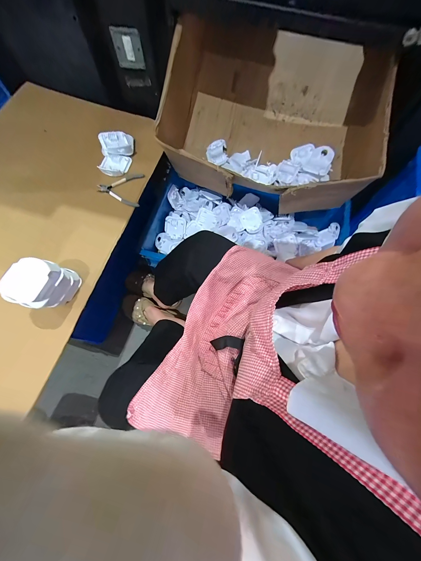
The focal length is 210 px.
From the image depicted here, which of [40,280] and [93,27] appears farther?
[93,27]

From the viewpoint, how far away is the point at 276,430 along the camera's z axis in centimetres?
20.6

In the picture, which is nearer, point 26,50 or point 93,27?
point 93,27

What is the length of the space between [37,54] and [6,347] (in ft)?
3.01

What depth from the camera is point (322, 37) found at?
496 mm

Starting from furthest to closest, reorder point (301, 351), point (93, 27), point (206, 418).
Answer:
point (93, 27) > point (206, 418) > point (301, 351)

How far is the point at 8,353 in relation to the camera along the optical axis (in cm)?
55.7

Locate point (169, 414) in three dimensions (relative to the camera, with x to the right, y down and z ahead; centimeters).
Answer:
(-8.1, 26.4, 42.4)

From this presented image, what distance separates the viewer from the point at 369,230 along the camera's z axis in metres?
0.28

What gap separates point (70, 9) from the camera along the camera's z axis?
0.58 m

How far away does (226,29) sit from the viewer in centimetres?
59.7

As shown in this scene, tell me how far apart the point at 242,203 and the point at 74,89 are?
76.1cm

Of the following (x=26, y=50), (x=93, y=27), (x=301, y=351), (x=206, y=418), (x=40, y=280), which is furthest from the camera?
(x=26, y=50)

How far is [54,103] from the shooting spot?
69.4cm

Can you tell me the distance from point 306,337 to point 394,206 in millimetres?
196

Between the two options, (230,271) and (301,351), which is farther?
(230,271)

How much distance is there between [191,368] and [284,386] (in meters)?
0.29

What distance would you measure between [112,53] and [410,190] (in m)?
1.02

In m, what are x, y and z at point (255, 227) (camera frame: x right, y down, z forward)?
(0.195, -0.228, 0.925)

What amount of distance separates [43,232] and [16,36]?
2.038ft

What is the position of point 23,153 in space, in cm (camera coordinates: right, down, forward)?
(-60.8, -41.4, 70.0)

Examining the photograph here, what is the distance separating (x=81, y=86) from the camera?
0.78 meters

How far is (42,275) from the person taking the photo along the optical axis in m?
0.45
